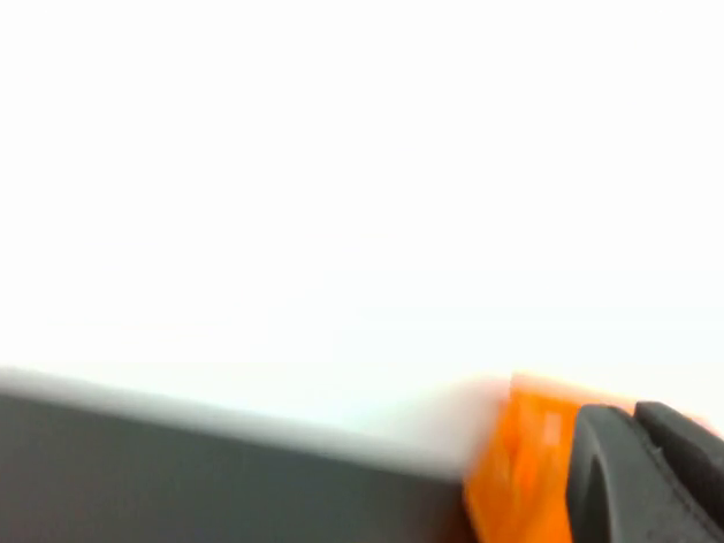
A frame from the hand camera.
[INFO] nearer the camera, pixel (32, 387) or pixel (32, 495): pixel (32, 495)
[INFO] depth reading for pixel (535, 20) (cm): 54.8
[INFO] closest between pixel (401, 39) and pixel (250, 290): pixel (401, 39)
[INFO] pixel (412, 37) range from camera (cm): 54.4
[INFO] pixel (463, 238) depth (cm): 62.0
